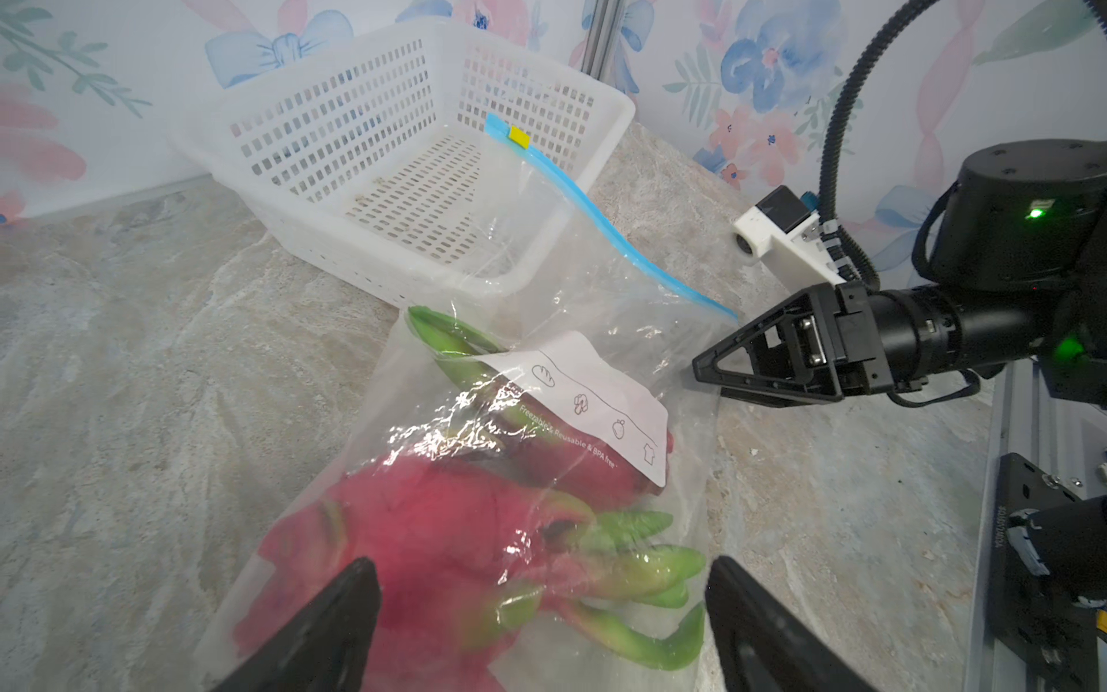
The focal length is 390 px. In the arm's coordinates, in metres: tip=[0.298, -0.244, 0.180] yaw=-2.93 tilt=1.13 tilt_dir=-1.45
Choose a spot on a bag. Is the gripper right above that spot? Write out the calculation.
Bag: pixel (524, 414)
Where the gripper would land: (493, 629)
Gap right in the image: about 0.000 m
Gap up in the image: about 0.071 m
Image right, in the arm's axes = (cos(yaw), sin(yaw)) = (cos(-2.93), sin(-2.93)) = (-0.978, -0.210)
Image up, in the arm's axes = (-sin(yaw), cos(yaw)) = (0.210, -0.978)
Move = gap right * image right + gap up * image up = 0.000 * (-0.978, -0.210) + 0.071 * (0.210, -0.978) = (0.015, -0.069) m
New position = tip + move = (0.298, -0.244) + (0.015, -0.069) = (0.313, -0.313) m
Distance to move = sqrt(0.015^2 + (-0.069)^2) = 0.071 m
Lined up (within 0.02 m)? 0.071 >= 0.02, so no
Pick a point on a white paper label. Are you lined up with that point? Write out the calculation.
White paper label: pixel (563, 373)
Where the gripper would land: (493, 629)
Gap right in the image: about 0.018 m
Gap up in the image: about 0.094 m
Image right, in the arm's axes = (cos(yaw), sin(yaw)) = (cos(-2.93), sin(-2.93)) = (-0.978, -0.210)
Image up, in the arm's axes = (-sin(yaw), cos(yaw)) = (0.210, -0.978)
Move = gap right * image right + gap up * image up = 0.018 * (-0.978, -0.210) + 0.094 * (0.210, -0.978) = (0.002, -0.096) m
New position = tip + move = (0.298, -0.244) + (0.002, -0.096) = (0.300, -0.340) m
Distance to move = sqrt(0.002^2 + (-0.096)^2) = 0.096 m
Lined up (within 0.02 m)? 0.096 >= 0.02, so no
